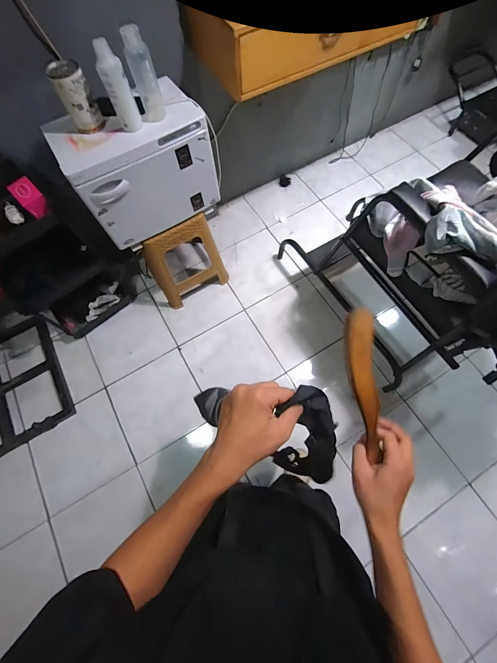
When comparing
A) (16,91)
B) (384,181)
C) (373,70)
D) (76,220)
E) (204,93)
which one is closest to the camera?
(16,91)

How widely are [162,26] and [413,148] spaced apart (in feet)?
5.44

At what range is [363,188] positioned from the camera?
1.72 m

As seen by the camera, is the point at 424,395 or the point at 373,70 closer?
the point at 424,395

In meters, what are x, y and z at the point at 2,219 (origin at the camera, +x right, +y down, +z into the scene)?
(-0.835, -0.380, 0.927)

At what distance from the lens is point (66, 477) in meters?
1.21

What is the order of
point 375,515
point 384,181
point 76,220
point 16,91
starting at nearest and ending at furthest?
point 375,515 < point 16,91 < point 76,220 < point 384,181

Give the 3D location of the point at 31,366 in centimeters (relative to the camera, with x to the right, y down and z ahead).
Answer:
(-111.0, 18.0, 139.6)

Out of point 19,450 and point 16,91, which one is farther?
point 19,450

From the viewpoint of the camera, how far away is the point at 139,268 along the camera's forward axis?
150.3 centimetres

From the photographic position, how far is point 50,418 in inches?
50.41

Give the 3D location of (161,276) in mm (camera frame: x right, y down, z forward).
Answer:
(-409, -258, 1274)

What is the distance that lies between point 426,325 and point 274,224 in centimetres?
108.5

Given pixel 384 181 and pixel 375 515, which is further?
pixel 384 181

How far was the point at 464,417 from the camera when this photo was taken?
1.23m

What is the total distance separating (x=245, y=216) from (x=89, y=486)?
1.63 meters

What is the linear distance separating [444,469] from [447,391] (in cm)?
33.7

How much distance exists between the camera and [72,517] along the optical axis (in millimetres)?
1147

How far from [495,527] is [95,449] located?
5.701 ft

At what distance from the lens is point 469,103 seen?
5.906ft

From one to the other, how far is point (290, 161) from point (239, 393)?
187.2cm

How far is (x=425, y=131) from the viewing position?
6.129 ft

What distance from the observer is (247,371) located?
4.418 ft
